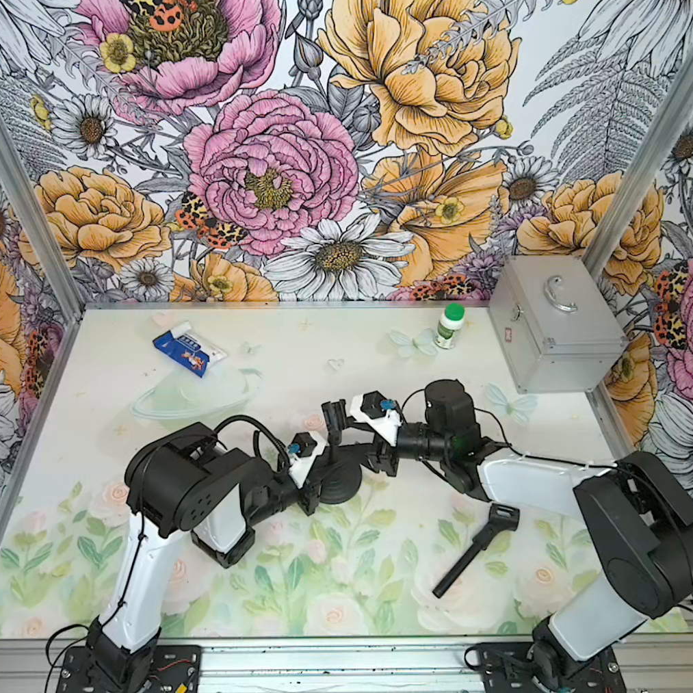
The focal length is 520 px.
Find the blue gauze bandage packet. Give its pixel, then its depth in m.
(197, 355), 1.097 m
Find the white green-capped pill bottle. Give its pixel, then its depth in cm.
(451, 319), 109.6 cm
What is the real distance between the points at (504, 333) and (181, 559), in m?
0.796
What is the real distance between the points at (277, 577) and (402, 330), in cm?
60.4
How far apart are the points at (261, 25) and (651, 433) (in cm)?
101.2
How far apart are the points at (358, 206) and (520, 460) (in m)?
0.630
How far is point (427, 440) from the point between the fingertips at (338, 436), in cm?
15.3
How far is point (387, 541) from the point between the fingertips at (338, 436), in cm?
20.3
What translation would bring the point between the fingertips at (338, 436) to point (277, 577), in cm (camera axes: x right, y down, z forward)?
-10.0, 22.7, -1.8
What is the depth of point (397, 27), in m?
0.824
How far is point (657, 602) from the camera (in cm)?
45.8
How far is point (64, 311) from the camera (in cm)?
124.2
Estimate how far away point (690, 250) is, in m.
0.896
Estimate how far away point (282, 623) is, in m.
0.803
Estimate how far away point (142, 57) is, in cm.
85.5
